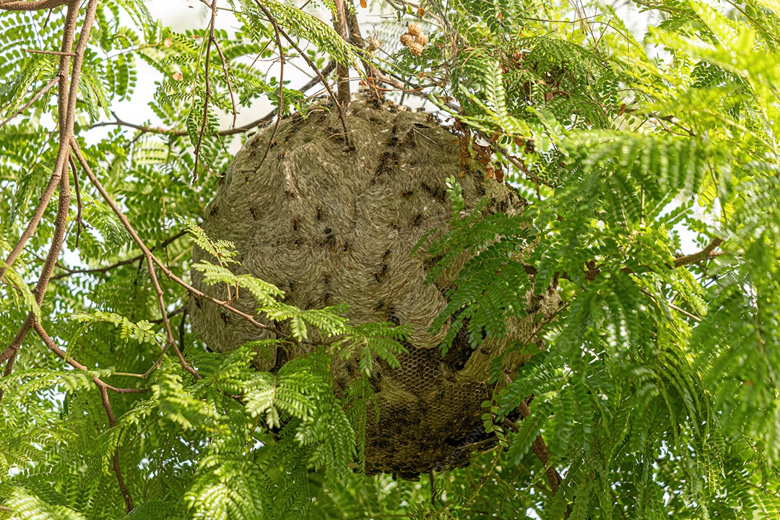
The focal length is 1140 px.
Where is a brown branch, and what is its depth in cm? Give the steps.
Location: (221, 131)
Endpoints: (89, 127), (335, 66)
Apparent span = sqrt((335 - 89)^2 + (127 - 66)^2) = 253 px
True span: about 30.1 cm
Distance = focal length * true span / apparent span = 1140 * 30.1 / 253 = 135.6 cm
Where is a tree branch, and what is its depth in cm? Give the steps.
Location: (146, 253)
Endpoints: (74, 139), (200, 377)
Apparent span = sqrt((200 - 74)^2 + (377 - 139)^2) = 269 px
True span: about 25.1 cm
Distance = focal length * true span / apparent span = 1140 * 25.1 / 269 = 106.4 cm
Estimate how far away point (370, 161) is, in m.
1.22
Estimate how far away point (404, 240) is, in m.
1.17
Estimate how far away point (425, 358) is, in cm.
115.9
